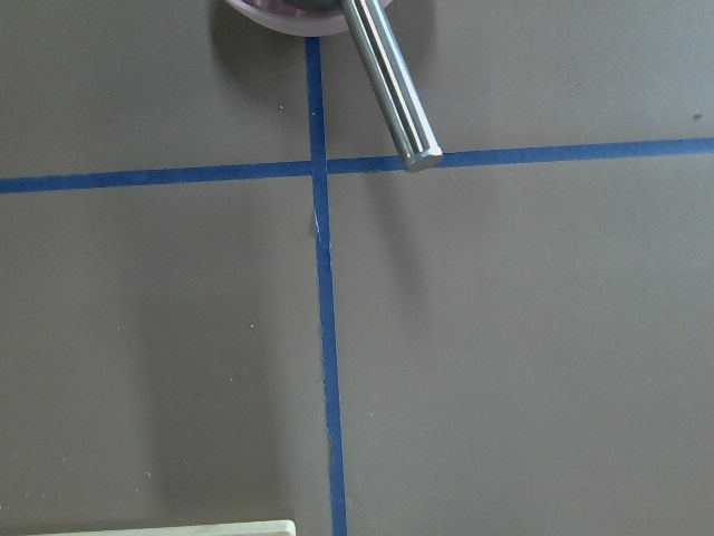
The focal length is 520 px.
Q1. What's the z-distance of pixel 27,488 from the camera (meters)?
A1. 0.350 m

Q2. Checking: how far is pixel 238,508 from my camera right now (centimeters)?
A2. 35.1 cm

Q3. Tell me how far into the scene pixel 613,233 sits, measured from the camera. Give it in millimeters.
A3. 348 mm

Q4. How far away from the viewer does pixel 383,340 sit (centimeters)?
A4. 34.9 cm

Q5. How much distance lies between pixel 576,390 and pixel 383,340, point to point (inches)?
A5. 5.3 in

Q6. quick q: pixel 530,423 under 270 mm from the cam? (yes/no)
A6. No

